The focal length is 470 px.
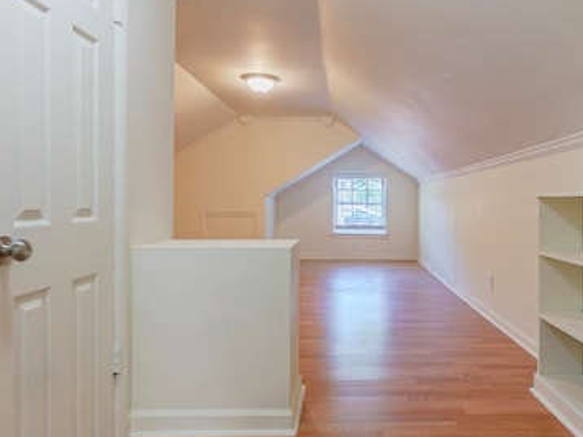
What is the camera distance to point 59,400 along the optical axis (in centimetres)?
157

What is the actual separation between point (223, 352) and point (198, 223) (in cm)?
472

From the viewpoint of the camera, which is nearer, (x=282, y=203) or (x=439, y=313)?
(x=439, y=313)

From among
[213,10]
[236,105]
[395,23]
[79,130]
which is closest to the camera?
[79,130]

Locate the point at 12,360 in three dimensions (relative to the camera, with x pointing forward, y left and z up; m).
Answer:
(1.36, 0.70, -0.36)

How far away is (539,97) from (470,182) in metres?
2.24

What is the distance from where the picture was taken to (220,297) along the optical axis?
6.38 ft

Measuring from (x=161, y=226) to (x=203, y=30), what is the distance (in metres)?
1.64

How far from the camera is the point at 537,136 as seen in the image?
7.80ft

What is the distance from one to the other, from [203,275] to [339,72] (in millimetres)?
2481

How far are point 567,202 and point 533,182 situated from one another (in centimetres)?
68

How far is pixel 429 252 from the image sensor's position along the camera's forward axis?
20.7 ft

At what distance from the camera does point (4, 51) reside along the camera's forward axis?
4.20 feet

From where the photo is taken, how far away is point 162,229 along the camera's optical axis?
7.44 feet

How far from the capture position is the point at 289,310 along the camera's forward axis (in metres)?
1.93

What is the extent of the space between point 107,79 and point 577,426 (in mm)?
2251

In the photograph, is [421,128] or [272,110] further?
[272,110]

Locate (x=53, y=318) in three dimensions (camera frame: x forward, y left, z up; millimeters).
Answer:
(1526, 685, -291)

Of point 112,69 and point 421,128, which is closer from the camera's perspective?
point 112,69

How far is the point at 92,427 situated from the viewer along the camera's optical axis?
5.85 feet

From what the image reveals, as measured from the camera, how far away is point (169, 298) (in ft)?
6.48

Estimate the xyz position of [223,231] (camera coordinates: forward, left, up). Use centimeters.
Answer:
(654, 86, -16)

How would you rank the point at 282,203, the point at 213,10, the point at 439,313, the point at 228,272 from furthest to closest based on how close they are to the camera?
the point at 282,203 → the point at 439,313 → the point at 213,10 → the point at 228,272
